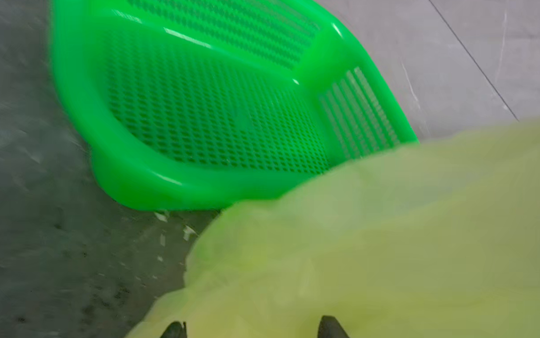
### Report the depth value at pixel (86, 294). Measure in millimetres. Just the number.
174

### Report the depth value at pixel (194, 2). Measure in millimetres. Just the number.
324

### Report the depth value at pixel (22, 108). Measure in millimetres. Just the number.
198

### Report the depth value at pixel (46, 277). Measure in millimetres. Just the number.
165

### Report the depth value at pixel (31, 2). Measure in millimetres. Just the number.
241

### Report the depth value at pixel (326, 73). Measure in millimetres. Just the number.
460

